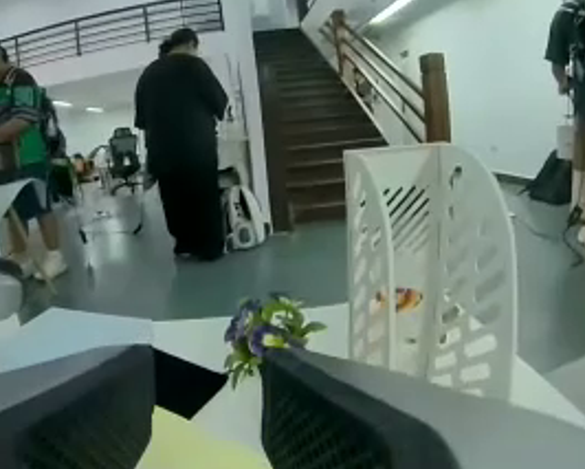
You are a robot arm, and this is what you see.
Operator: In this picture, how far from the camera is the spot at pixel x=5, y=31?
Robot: 439.7 cm.
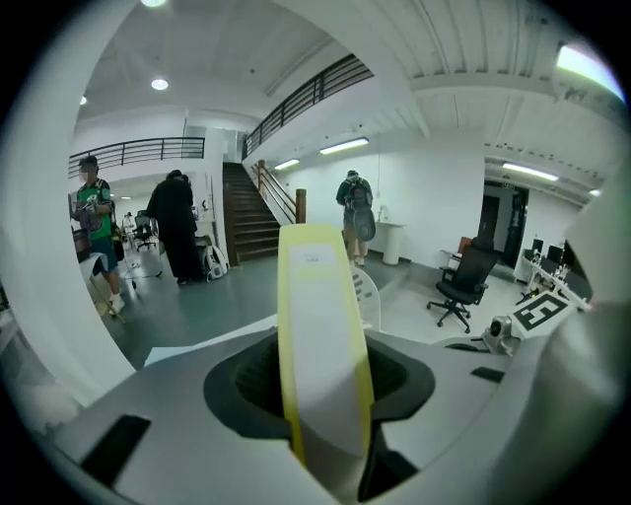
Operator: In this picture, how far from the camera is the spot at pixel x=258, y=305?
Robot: 143.8 cm.
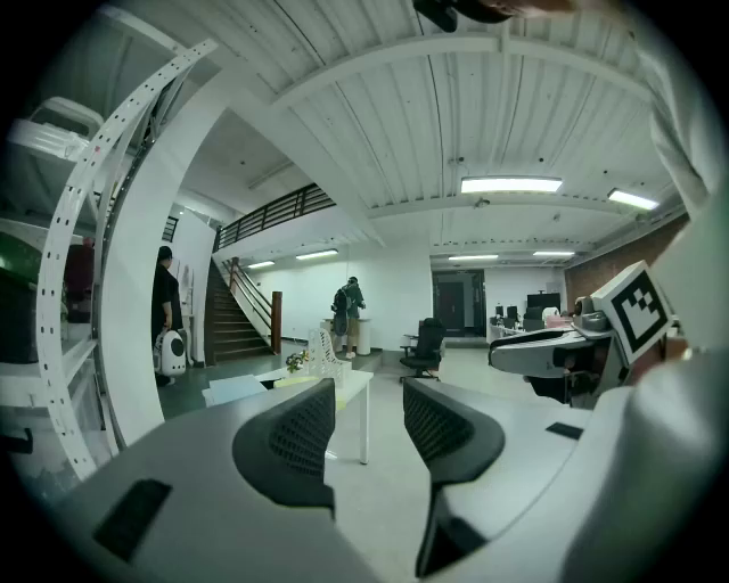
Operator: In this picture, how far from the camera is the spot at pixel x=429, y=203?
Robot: 227.3 cm.
